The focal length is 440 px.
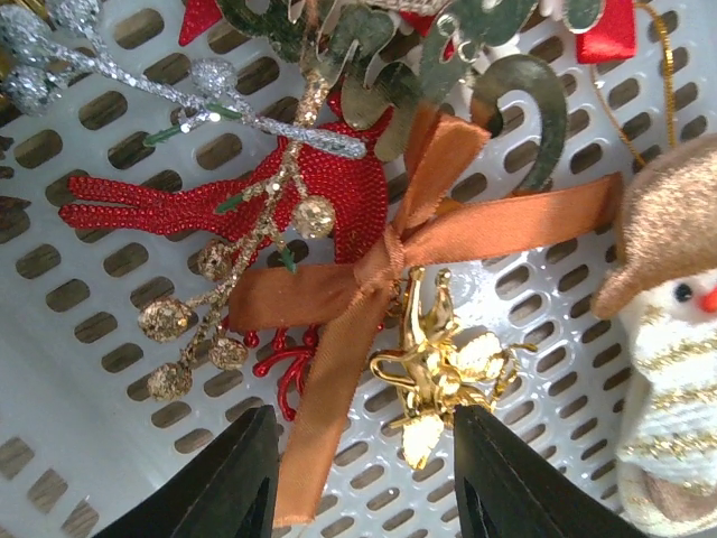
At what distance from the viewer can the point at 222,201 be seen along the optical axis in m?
0.098

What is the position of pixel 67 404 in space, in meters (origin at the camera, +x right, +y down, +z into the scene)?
(-0.071, 0.032, 0.105)

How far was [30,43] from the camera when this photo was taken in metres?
0.086

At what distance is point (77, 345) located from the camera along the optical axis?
0.105m

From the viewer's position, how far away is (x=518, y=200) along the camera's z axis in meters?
0.100

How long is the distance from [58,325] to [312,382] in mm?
62

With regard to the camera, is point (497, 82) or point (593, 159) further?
point (593, 159)

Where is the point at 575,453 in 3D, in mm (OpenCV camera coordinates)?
(67, 57, 138)

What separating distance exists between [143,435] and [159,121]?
3.08 inches

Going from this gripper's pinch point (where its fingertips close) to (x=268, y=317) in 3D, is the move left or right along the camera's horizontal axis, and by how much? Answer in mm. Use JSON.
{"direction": "left", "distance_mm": 22}

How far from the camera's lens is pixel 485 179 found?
0.369 ft

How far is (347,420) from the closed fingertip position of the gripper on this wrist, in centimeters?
2.8

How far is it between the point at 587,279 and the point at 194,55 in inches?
4.55

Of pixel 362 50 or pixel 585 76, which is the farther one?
pixel 585 76

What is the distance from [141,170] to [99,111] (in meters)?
0.014

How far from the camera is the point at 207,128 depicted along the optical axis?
9.8 centimetres

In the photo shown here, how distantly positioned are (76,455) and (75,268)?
45mm

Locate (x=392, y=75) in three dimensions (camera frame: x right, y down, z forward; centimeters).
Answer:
(0.6, -4.2, 9.2)

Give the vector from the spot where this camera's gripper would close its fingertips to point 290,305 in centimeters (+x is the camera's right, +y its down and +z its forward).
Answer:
(-1.7, -2.7, 0.6)

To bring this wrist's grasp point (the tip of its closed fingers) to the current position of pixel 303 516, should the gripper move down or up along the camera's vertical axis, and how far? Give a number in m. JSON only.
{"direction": "down", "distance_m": 0.031}

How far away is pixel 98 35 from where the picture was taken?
88mm

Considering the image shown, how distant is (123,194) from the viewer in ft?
0.317

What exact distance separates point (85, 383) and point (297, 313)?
0.056 metres

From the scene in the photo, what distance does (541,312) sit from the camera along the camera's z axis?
124 millimetres

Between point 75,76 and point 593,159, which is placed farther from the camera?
point 593,159
